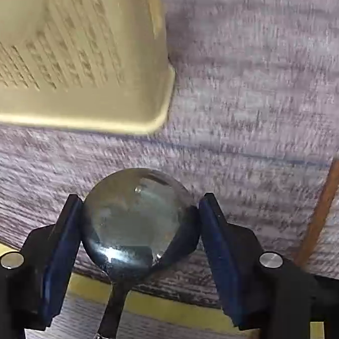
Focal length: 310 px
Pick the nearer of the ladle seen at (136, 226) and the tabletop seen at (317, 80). The ladle.
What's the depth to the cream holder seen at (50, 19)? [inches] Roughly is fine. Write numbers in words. Five inches.
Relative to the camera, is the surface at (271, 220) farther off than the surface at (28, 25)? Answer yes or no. Yes.
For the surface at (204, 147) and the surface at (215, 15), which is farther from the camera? The surface at (215, 15).
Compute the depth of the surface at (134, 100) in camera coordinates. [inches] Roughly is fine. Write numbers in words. Seven inches.
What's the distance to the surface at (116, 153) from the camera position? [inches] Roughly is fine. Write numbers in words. Seven inches.
